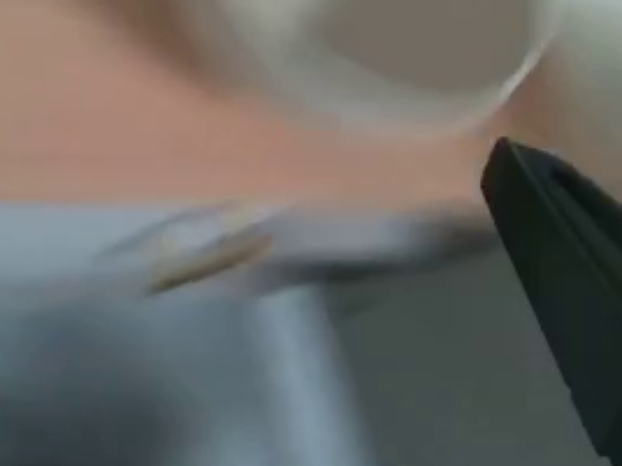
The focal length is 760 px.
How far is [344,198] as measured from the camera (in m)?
0.28

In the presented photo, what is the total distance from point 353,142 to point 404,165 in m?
0.02

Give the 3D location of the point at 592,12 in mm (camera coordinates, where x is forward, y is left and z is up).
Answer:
(394, -132, 107)

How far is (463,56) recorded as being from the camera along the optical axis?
0.28 meters

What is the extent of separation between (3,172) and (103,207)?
0.112 feet

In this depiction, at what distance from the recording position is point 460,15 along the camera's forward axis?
0.933 feet

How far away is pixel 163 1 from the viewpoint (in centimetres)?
25.5

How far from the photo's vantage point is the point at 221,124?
0.26 meters

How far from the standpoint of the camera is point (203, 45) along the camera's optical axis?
0.852 ft

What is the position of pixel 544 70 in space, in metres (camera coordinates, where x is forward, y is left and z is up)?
(0.361, -0.101, 0.073)

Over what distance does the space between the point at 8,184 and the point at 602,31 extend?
30.2 centimetres

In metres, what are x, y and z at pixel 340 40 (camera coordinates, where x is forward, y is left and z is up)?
(0.293, -0.010, 0.073)

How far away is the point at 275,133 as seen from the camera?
0.27 meters

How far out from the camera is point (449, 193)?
307 mm

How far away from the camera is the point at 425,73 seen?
0.921ft
